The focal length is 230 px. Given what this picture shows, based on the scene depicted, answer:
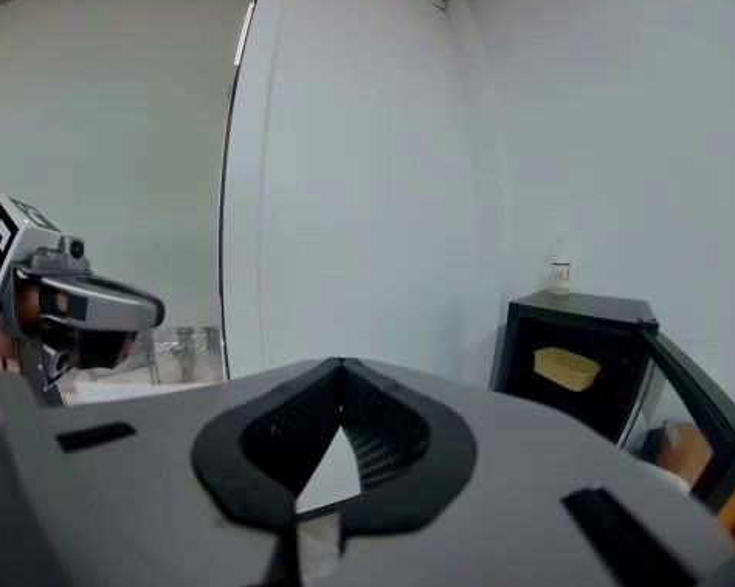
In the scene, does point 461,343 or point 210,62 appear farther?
point 461,343

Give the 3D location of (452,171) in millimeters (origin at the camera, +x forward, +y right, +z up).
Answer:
(896, 375, 513)

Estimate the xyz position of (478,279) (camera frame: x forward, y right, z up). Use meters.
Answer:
(1.025, 0.503, 0.052)

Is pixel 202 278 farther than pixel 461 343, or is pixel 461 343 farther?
pixel 461 343

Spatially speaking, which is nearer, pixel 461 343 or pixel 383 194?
pixel 383 194

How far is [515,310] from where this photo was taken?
2.052 feet

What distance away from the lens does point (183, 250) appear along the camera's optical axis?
629 millimetres

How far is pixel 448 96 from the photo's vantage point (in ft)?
2.75

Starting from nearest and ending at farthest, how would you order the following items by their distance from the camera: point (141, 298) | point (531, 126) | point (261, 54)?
point (141, 298), point (261, 54), point (531, 126)

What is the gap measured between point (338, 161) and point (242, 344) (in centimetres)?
61.4

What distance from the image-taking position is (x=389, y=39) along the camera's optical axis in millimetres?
645

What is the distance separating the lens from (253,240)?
22.00 inches

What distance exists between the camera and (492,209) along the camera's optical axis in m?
0.92

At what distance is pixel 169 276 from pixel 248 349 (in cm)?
38.0

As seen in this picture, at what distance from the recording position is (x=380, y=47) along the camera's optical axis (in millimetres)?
634

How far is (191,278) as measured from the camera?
0.66 metres

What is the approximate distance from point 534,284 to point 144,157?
1522 millimetres

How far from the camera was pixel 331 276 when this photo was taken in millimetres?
710

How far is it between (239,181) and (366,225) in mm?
409

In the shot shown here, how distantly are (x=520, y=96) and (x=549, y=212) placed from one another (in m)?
0.54

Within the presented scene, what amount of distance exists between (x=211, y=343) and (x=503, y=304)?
119.6 cm

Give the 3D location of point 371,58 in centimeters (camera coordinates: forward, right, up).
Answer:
(62.7, 3.6, 89.3)

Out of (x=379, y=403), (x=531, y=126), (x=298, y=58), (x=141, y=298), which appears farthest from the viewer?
(x=531, y=126)
